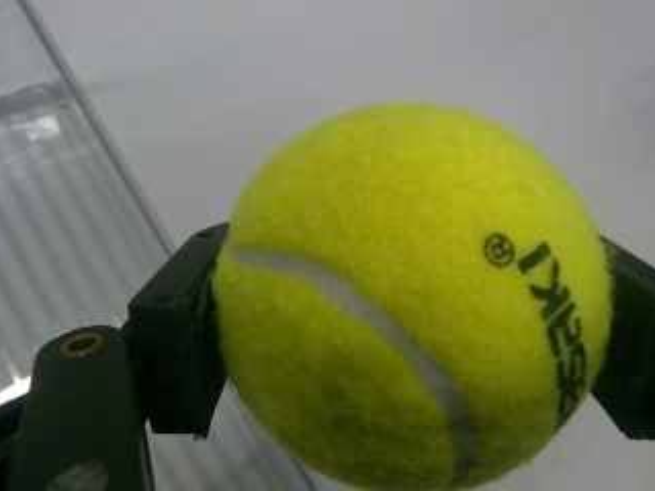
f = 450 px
Query: How far off is the point at x=60, y=187 from whoever took this picture? Report lengths in m.
Result: 0.218
Query: Compute the depth of the point at x=619, y=166 in camera coordinates. Report lengths in m.
Result: 0.301
Query: In terms of distance from the camera, does the point at x=258, y=66 exceed the point at x=62, y=311? Reply YES or NO.
Result: YES.
